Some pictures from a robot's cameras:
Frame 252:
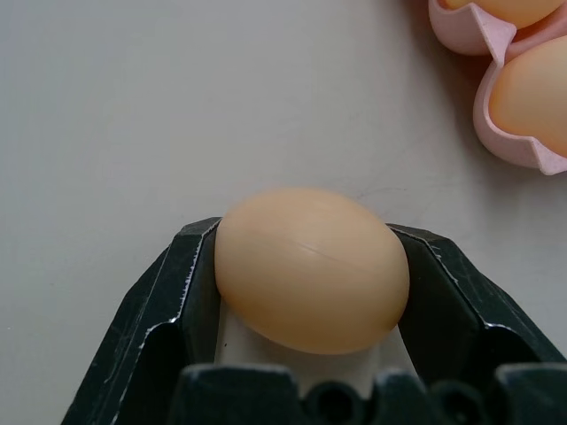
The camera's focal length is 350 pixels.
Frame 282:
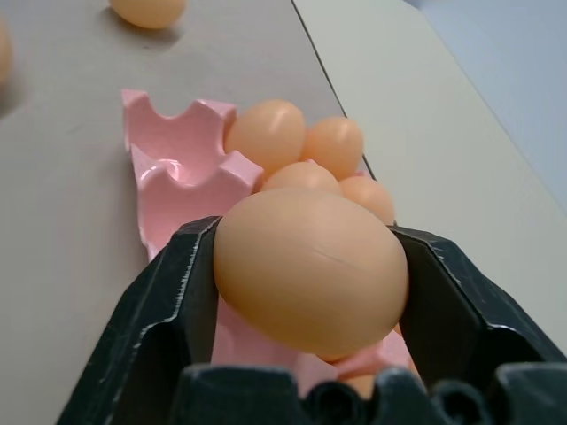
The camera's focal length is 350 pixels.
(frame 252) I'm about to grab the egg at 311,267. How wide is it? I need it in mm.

44 millimeters.

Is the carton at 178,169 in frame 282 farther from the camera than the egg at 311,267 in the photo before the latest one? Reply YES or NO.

YES.

